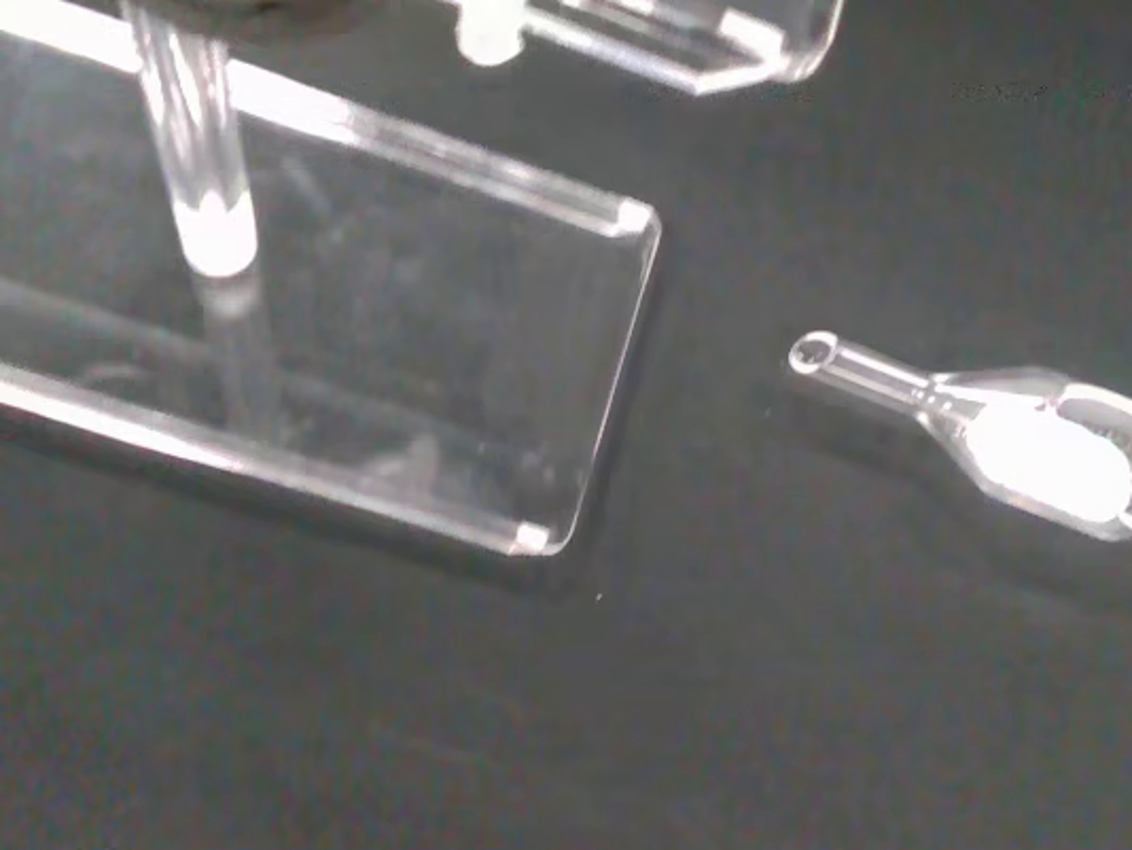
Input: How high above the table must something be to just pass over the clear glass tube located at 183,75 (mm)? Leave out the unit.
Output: 90
